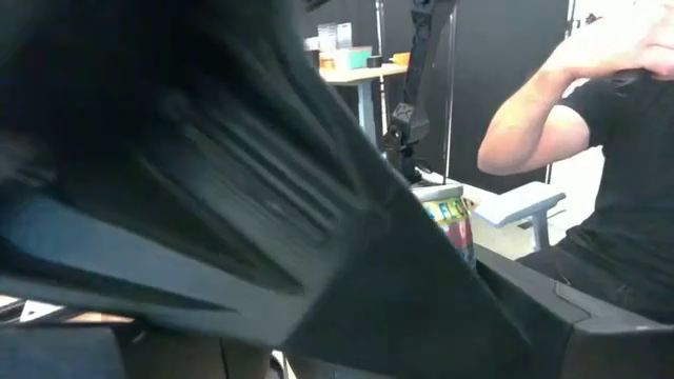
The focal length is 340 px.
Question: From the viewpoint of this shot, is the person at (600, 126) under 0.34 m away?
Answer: Nope

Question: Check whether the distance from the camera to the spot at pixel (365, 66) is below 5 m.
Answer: Yep

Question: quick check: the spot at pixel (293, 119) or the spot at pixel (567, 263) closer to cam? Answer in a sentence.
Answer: Comparing how far the spot at pixel (293, 119) and the spot at pixel (567, 263) are from the camera, the nearer is the spot at pixel (293, 119).

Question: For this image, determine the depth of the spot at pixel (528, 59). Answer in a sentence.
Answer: The range from the camera to the spot at pixel (528, 59) is 1.86 m.

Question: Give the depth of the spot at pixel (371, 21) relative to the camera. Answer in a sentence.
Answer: The depth of the spot at pixel (371, 21) is 2.35 m.

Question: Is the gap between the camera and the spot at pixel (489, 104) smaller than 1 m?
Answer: Nope

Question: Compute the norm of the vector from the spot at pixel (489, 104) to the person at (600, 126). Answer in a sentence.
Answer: In the real scene, the spot at pixel (489, 104) and the person at (600, 126) are separated by 1.66 m, point to point.

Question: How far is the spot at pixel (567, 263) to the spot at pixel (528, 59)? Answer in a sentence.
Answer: The spot at pixel (567, 263) and the spot at pixel (528, 59) sit about 1.58 m from each other.

